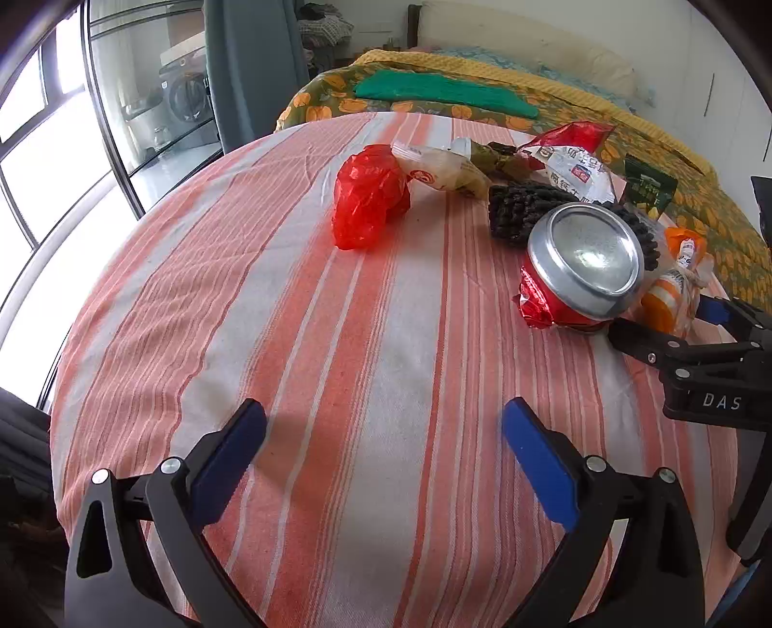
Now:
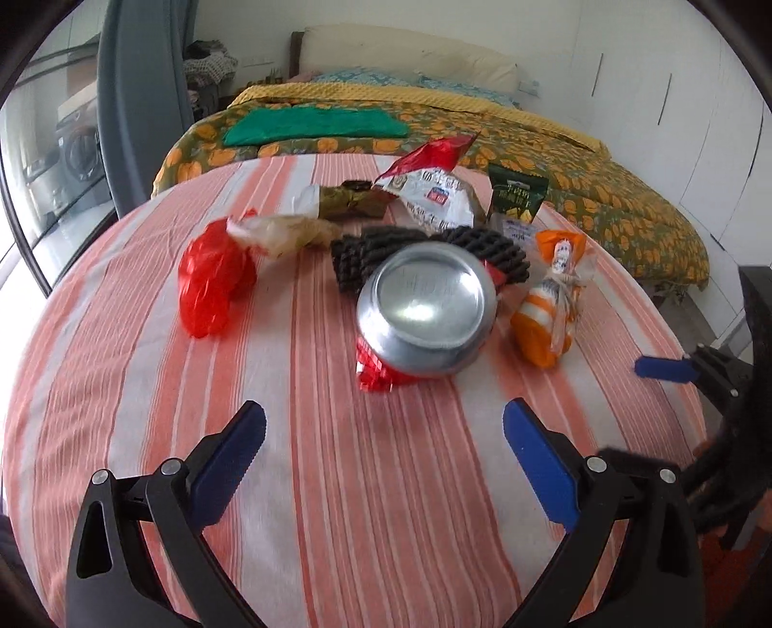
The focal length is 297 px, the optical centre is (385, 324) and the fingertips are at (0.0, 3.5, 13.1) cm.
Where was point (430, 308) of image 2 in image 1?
[594, 258]
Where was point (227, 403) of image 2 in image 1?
[369, 315]
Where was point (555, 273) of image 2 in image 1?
[680, 267]
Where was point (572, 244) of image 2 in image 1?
[695, 245]
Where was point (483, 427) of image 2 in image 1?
[609, 390]
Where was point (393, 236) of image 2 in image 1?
[556, 192]
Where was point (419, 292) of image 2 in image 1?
[583, 242]
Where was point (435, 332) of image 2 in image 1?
[598, 278]
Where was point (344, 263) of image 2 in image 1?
[506, 208]
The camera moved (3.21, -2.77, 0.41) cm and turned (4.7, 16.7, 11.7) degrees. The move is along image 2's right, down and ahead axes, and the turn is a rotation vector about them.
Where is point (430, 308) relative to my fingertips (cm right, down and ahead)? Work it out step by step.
Same point in image 1: (594, 258)
Lens distortion: too large to triangulate
Estimated depth: about 12.2 cm
Right of the camera = (x - centre x) * depth / focal length = (430 - 385) * 12.2 / 297 = 1.8 cm
Down from the camera = (y - centre y) * depth / focal length = (308 - 324) * 12.2 / 297 = -0.7 cm
From the fingertips = (right, down, depth) - fingertips = (1.8, -0.7, 12.2) - (0.0, 3.5, 13.1) = (1.8, -4.2, -0.9) cm
If I closed now, would that point be between the fingertips? no
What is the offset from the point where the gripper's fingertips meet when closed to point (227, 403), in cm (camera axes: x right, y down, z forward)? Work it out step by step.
Same point in image 1: (369, 315)
Lens distortion: too large to triangulate
Estimated depth: about 13.1 cm
Right of the camera: about -8.0 cm
Down from the camera: about 4.0 cm
From the fingertips = (right, down, depth) - fingertips = (-8.0, 4.0, 13.1) - (0.0, 3.5, 13.1) = (-8.0, 0.5, 0.0) cm
If I closed now, would that point be between the fingertips? no
